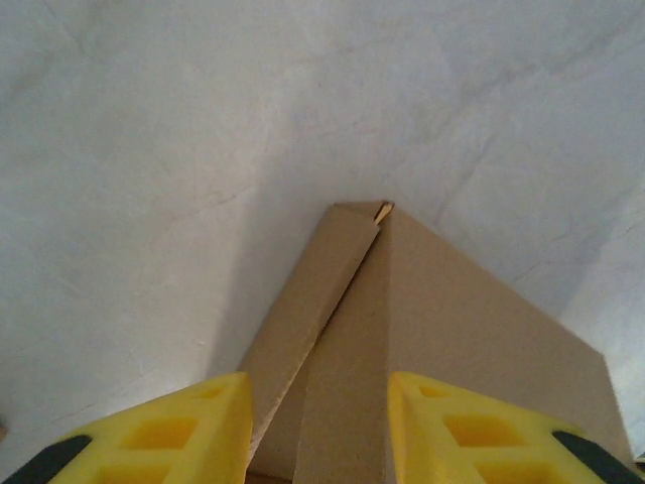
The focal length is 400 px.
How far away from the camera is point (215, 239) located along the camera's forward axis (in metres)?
0.168

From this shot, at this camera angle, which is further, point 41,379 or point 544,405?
point 544,405

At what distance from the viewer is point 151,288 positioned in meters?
0.162

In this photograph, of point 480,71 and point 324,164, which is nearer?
point 324,164

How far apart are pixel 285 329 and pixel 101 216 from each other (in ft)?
0.281

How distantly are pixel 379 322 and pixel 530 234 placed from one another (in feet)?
0.527

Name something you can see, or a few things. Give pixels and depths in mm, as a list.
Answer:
- paper box [464,344]: 159 mm

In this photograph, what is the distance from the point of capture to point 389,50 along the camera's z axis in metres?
0.181

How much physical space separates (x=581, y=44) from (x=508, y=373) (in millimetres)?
196

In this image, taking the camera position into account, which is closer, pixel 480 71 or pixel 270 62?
pixel 270 62

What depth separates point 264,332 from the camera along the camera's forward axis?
0.598 ft

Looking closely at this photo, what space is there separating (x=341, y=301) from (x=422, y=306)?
0.106ft

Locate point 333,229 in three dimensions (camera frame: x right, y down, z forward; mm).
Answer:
(7, -6, 176)

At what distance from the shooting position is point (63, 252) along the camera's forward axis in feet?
0.480

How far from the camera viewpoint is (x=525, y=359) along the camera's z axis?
0.188m

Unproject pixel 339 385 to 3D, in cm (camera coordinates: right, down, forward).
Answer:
(0.8, 5.1, 14.1)

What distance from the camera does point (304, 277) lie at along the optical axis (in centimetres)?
17.7

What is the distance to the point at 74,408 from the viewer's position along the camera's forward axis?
0.160 meters
